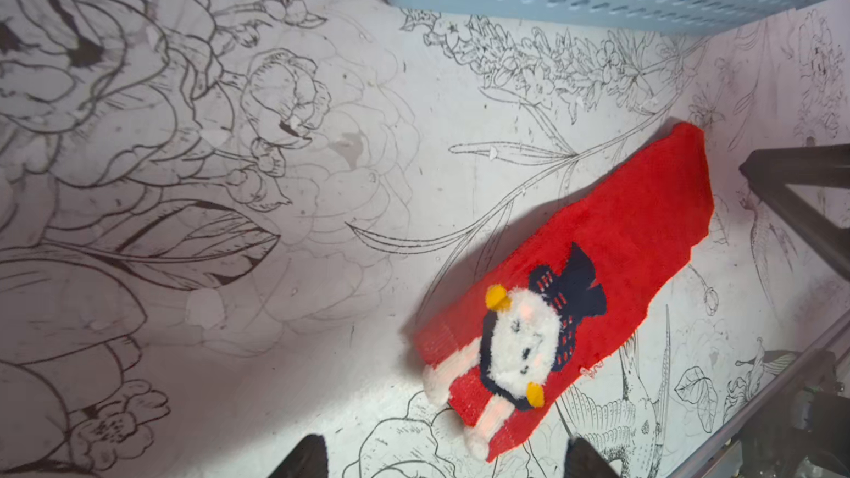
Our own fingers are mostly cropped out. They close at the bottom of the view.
the red sock camera depth: 17.9 cm
TCP lateral offset to the red sock: Right 5.4 cm
